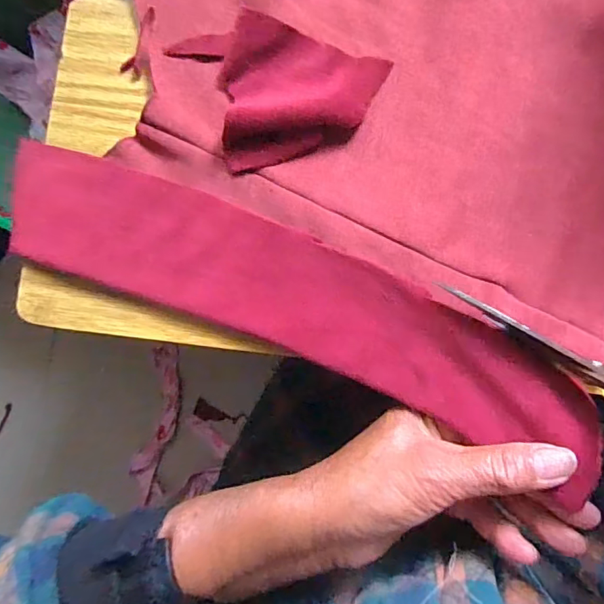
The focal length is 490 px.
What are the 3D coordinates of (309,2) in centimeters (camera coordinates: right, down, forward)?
(0.6, -16.6, 26.1)

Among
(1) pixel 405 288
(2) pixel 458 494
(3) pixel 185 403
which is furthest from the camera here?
(3) pixel 185 403

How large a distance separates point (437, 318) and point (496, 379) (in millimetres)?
42

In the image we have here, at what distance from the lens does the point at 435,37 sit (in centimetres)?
25.9

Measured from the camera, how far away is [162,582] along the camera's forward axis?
0.26 metres

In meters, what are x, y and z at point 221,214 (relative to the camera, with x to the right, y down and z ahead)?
(-0.040, -0.049, 0.267)

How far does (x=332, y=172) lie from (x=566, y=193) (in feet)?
0.43

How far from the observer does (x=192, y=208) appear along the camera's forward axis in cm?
26.8

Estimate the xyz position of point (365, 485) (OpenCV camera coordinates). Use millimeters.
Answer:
(33, 87, 242)

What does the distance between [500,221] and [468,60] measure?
3.64 inches

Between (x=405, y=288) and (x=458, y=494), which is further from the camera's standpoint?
(x=405, y=288)

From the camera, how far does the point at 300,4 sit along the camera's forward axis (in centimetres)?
26.0

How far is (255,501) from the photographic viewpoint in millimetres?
259

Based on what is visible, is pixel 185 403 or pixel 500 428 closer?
pixel 500 428

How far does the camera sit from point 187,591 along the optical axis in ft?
0.86

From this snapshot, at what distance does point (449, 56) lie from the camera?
0.845ft

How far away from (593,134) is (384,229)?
132 mm

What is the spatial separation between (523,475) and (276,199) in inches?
7.25

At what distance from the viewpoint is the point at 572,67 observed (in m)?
0.25

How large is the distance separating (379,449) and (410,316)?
69 millimetres

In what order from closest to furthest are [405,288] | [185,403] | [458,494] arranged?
[458,494], [405,288], [185,403]

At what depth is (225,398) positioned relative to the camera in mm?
1041

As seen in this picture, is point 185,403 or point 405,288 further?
point 185,403
